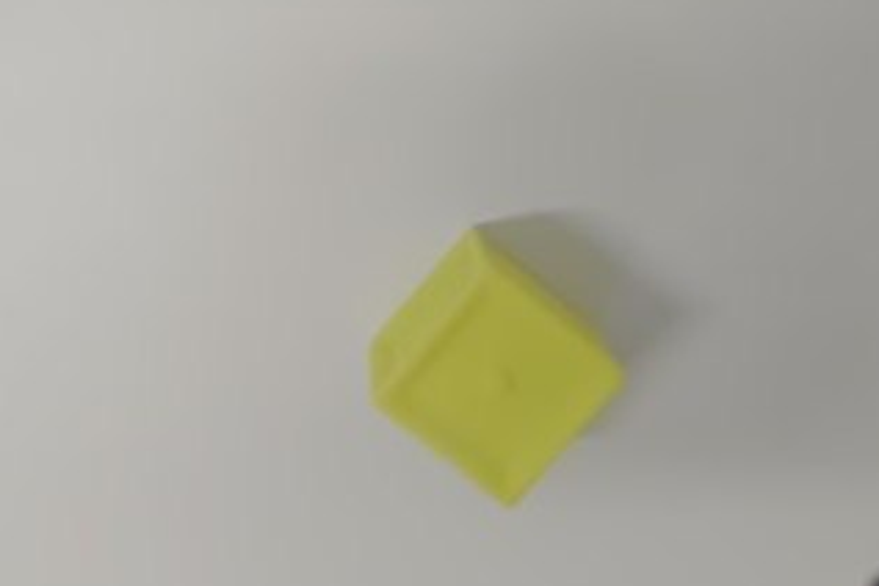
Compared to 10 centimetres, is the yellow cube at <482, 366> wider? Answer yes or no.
no
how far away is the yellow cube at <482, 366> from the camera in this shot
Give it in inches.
approx. 16.2 inches
